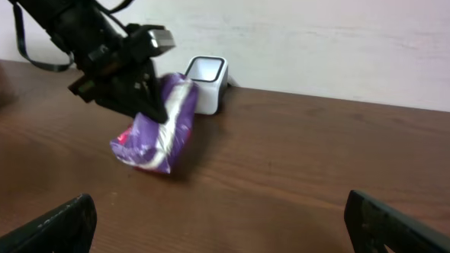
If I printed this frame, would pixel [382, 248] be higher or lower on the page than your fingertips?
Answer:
lower
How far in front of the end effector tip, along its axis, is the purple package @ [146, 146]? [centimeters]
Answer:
19.0
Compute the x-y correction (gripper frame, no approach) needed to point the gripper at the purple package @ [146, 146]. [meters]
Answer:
left: 0.086, then down: 0.077
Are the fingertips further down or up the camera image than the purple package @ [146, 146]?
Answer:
down
